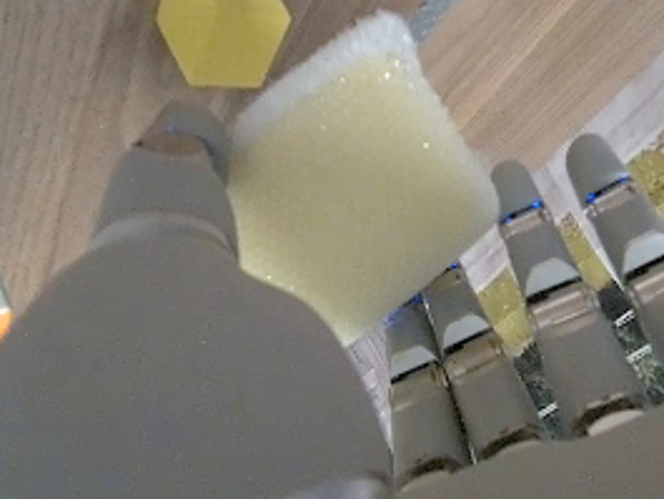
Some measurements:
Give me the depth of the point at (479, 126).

352 mm

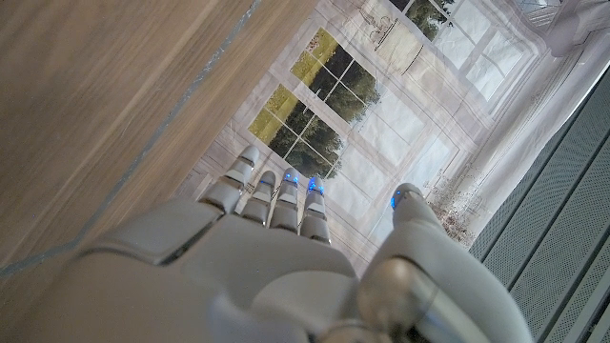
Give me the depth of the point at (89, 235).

335 mm

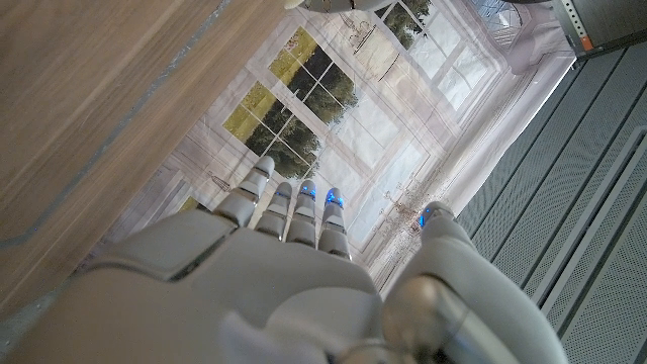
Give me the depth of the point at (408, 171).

757 mm

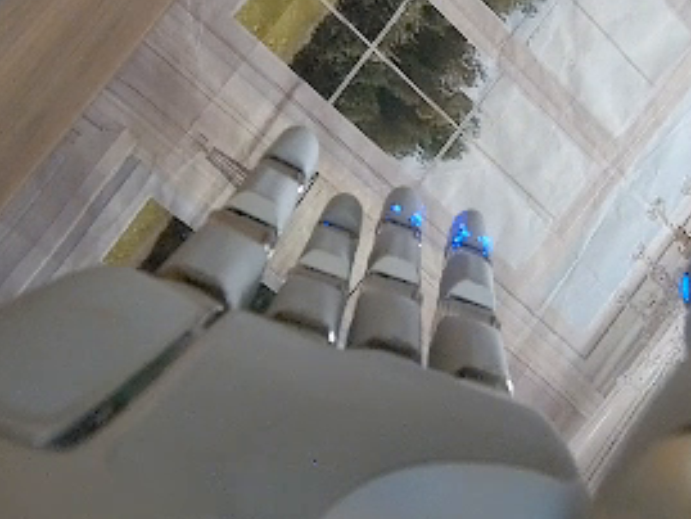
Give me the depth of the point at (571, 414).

698 mm

